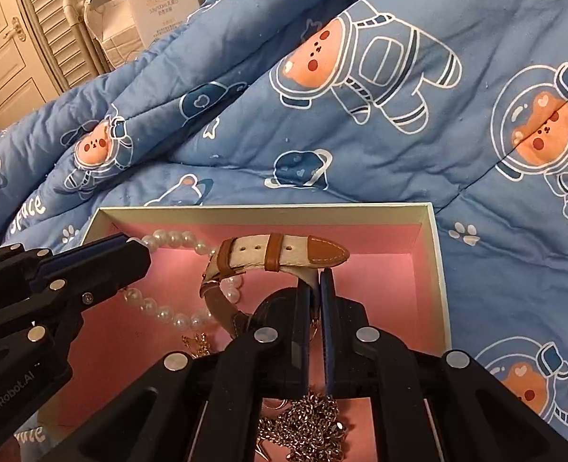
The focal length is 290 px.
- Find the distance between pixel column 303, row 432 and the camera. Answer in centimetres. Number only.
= 11.5
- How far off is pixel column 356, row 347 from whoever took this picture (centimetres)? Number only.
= 7.9
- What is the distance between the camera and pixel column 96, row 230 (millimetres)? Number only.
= 164
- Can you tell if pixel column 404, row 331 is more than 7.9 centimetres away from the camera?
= yes
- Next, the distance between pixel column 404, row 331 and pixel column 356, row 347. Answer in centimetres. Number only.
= 7.8
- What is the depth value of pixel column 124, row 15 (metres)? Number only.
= 0.766
